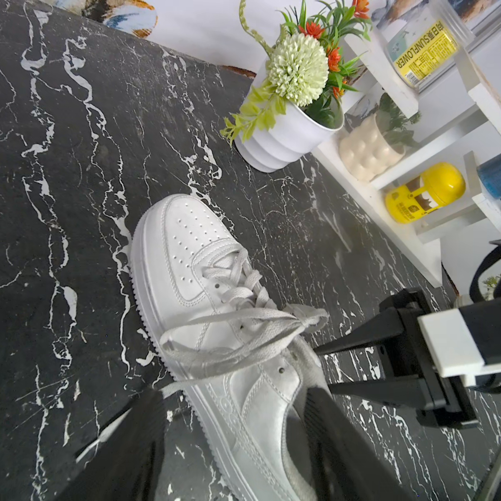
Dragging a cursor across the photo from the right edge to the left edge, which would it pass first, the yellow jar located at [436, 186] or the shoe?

the yellow jar

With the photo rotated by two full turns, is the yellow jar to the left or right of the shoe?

right

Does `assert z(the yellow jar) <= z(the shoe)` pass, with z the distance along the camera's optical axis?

no

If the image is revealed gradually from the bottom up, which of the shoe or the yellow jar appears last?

the yellow jar

